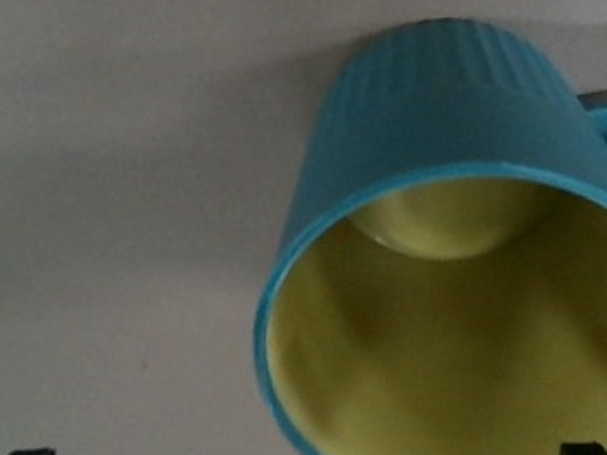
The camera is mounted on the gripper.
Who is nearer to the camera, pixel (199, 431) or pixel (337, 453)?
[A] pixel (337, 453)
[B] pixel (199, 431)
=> [A] pixel (337, 453)
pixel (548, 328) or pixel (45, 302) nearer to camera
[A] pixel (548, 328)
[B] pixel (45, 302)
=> [A] pixel (548, 328)
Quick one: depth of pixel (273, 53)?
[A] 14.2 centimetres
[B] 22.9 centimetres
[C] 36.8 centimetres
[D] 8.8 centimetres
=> [B] 22.9 centimetres
